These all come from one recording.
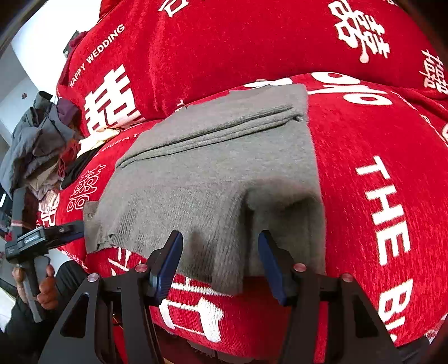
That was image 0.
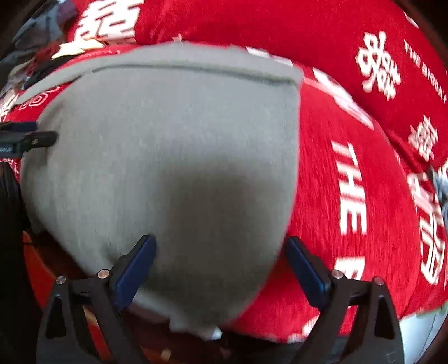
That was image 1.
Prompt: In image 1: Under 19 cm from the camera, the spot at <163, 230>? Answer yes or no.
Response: Yes

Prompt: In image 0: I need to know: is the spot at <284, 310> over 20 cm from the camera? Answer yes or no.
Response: No

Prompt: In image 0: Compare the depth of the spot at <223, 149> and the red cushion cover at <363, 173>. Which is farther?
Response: The spot at <223, 149>

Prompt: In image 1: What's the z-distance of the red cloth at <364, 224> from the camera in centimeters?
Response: 10.7 cm

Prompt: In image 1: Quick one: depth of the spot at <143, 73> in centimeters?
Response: 17.0 cm

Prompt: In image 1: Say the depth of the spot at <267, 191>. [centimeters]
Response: 11.4 cm

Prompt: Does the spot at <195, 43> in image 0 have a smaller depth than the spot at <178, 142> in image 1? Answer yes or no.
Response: No

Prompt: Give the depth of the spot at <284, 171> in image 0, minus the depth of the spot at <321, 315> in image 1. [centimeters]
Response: 11.7 cm

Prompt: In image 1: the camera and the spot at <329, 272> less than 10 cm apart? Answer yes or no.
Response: Yes

